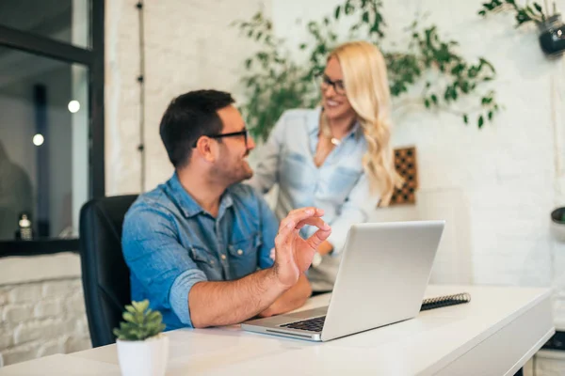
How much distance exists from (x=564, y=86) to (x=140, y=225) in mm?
2176

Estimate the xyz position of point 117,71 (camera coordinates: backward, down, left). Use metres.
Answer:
(-2.83, -0.59, 0.83)

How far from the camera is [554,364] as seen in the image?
2.67 meters

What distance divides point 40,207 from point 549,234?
2415mm

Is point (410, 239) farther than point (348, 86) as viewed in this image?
No

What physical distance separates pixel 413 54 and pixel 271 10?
1184mm

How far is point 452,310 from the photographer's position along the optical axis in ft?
4.89

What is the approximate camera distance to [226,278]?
1737 millimetres

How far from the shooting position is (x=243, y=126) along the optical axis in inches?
74.4

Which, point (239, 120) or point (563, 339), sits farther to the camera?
point (563, 339)

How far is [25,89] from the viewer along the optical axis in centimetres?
250

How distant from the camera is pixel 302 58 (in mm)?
3654

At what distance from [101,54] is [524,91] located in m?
2.13

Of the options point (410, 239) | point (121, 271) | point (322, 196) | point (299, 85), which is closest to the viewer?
point (410, 239)

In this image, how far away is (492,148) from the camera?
9.59ft

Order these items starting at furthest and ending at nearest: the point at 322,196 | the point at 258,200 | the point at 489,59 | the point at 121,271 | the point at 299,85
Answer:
the point at 299,85, the point at 489,59, the point at 322,196, the point at 258,200, the point at 121,271

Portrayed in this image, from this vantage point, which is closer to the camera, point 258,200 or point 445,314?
point 445,314

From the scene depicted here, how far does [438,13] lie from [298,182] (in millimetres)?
1388

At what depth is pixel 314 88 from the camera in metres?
3.51

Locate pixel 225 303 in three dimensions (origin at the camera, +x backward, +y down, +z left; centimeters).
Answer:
(-134, 28, 14)

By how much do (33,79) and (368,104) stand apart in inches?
59.0

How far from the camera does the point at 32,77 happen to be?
2516 mm

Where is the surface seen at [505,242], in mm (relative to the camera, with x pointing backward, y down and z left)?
(-2883, 283, -1146)
